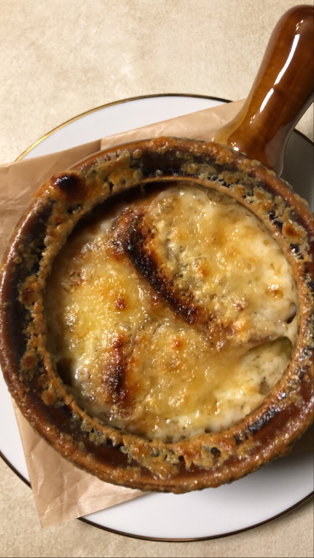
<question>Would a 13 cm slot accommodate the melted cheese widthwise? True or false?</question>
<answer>True</answer>
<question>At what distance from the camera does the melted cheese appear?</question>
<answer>22.6 cm</answer>
